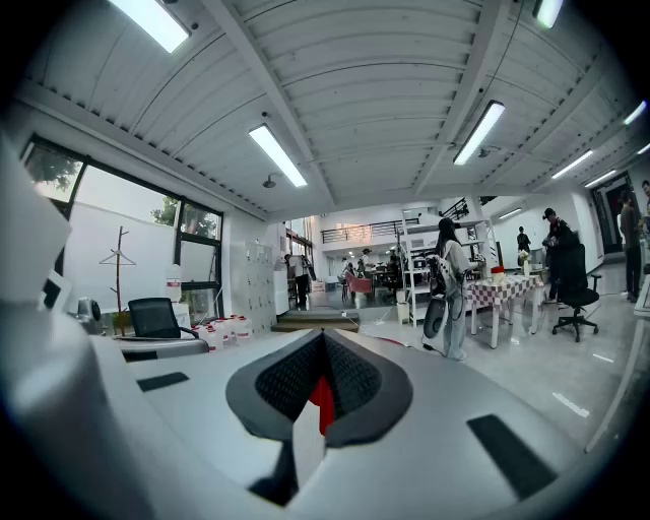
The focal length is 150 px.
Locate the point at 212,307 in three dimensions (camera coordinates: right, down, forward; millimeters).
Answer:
(-2216, 909, 2445)

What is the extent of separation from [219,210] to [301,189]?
5.691 ft

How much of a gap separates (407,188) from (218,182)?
3851 millimetres

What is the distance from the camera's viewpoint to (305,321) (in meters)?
3.125

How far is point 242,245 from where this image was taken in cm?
254.8

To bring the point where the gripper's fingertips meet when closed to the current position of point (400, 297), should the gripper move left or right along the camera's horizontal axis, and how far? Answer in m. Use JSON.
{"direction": "right", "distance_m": 1.449}

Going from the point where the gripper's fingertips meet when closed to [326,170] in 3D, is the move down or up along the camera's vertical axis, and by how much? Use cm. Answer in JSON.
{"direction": "up", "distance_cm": 158.1}

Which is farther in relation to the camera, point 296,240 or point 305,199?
point 296,240

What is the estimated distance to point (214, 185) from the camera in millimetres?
2187

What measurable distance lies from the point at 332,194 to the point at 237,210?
2.075m

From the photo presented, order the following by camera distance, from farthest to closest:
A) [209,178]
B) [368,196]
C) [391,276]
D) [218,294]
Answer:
[391,276], [368,196], [218,294], [209,178]

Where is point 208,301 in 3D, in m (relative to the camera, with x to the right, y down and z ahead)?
(-2.238, 0.774, 2.374)

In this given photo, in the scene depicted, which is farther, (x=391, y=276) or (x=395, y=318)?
(x=391, y=276)

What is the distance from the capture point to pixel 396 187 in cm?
304.5

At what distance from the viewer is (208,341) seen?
156.8 cm

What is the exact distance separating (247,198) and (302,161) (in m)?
1.607

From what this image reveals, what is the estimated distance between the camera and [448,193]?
2.843 metres

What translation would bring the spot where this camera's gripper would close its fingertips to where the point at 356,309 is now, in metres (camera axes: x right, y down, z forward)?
(0.619, 1.039, 3.140)

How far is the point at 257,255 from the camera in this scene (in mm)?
2820

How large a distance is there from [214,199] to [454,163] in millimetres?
4035

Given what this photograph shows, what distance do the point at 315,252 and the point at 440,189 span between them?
4.267 m

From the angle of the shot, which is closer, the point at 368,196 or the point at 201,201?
the point at 201,201

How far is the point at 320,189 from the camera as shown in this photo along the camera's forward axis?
2.975 meters

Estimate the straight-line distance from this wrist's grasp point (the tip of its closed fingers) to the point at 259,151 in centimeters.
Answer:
247.9

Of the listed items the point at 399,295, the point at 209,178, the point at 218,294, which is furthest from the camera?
the point at 399,295

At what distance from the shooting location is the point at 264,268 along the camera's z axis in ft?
9.852

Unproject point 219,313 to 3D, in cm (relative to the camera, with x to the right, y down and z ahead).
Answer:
(-210.6, 103.8, 250.6)
